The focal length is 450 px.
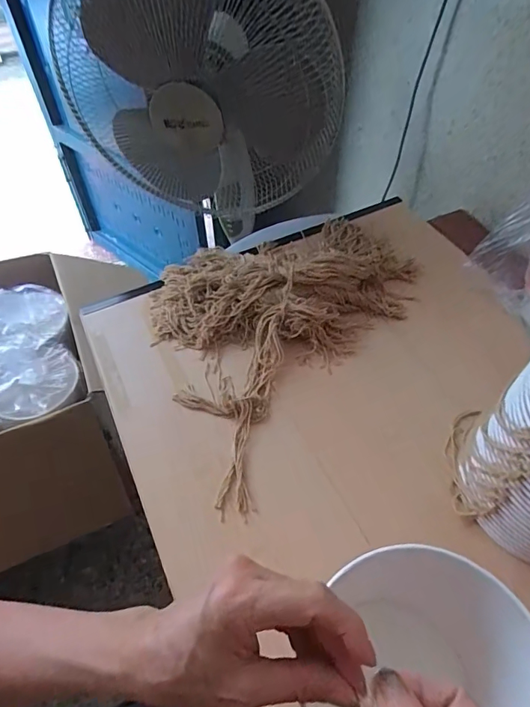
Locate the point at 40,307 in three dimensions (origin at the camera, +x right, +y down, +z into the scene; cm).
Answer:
(-45.6, -9.3, 90.5)

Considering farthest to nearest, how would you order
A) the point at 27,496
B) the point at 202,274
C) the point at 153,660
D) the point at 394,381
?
the point at 27,496 > the point at 202,274 > the point at 394,381 > the point at 153,660

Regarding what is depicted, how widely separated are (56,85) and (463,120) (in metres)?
0.967

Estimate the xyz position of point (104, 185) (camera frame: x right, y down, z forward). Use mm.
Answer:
(-499, -522, 1386)

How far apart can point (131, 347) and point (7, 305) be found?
43.6 cm

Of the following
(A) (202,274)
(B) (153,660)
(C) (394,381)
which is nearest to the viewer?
(B) (153,660)

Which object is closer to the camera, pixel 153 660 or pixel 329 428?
pixel 153 660

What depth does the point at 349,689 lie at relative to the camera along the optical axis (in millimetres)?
247

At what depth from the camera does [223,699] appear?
24.5cm

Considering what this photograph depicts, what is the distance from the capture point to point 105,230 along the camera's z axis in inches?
62.41

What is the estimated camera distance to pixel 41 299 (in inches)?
35.87

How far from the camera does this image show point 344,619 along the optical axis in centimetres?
24.1

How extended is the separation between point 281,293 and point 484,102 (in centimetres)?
48.2

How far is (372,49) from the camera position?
905 millimetres

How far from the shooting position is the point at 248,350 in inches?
23.84

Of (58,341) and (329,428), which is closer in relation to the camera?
(329,428)

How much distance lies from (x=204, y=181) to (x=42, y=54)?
593 millimetres

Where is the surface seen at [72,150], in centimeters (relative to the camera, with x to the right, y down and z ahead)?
(-58.2, -61.4, 134.7)

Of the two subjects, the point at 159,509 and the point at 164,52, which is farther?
the point at 164,52

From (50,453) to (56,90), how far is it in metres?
0.933

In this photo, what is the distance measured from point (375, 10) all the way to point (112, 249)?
1.150 m

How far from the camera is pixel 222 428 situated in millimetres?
595

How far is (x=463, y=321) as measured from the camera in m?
0.626
